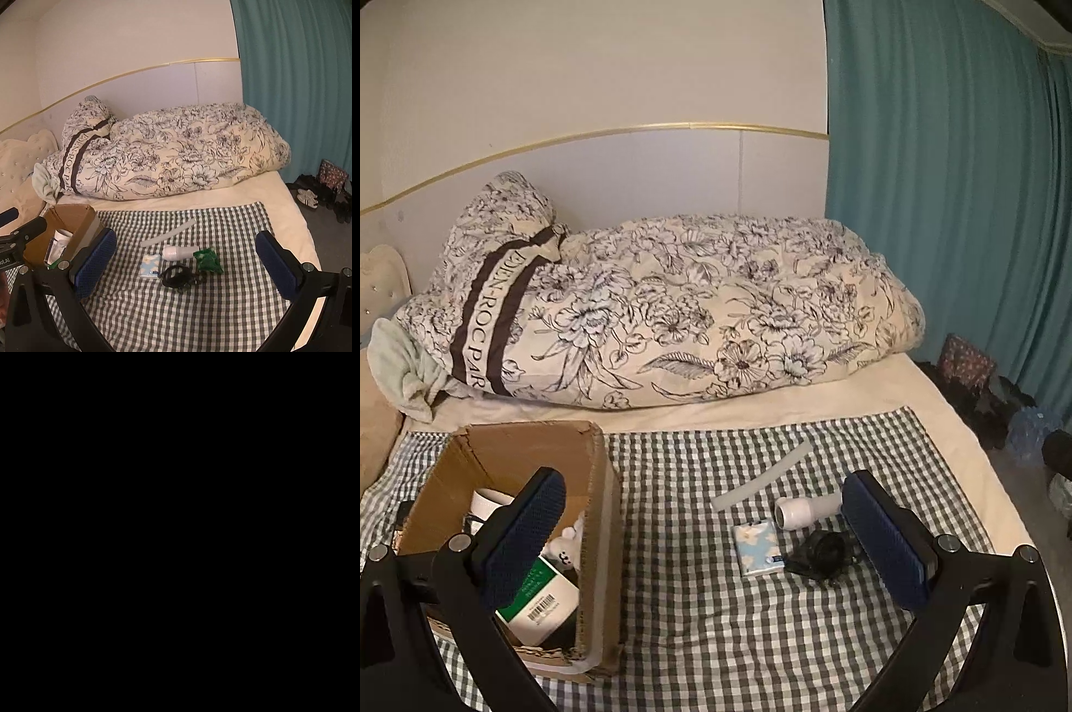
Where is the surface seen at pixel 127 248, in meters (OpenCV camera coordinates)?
(-0.156, 0.228, 0.482)

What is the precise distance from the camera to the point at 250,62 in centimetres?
94.1

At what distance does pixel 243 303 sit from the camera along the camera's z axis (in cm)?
27.4

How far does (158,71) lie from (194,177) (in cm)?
92.9

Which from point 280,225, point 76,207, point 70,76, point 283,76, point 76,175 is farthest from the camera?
point 70,76

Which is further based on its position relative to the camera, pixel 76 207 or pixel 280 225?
pixel 76 207

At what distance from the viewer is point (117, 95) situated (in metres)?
1.22

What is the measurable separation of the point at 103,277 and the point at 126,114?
1.24 meters

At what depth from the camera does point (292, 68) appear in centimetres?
86.6

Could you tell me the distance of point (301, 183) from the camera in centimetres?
133.3

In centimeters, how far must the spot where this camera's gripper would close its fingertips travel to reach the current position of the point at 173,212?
46.2

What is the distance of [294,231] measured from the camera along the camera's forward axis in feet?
1.28

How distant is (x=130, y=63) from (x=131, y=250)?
1285 millimetres

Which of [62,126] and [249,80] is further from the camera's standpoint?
[62,126]

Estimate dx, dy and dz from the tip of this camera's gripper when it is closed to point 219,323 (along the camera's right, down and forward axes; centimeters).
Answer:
(7.8, 27.6, 11.7)

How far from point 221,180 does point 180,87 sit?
2.772 feet

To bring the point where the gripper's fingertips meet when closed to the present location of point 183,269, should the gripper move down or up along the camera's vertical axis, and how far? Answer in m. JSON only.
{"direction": "down", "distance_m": 0.192}

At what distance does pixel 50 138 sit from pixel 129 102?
3.607ft

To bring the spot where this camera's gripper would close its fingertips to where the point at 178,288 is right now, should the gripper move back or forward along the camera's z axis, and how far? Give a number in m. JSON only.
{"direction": "forward", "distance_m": 0.218}

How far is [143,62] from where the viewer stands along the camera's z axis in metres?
1.05

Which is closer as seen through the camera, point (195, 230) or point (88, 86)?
point (195, 230)

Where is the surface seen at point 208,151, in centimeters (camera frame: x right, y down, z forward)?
(13.1, -9.8, 66.1)

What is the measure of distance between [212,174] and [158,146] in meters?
0.27

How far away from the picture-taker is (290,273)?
5.6 cm

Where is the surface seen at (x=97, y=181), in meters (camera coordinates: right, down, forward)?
(-0.337, 0.021, 0.663)

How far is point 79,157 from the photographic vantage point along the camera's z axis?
2.267 feet

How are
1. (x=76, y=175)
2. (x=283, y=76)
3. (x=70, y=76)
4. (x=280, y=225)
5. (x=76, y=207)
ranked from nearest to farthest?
(x=280, y=225), (x=76, y=207), (x=76, y=175), (x=283, y=76), (x=70, y=76)
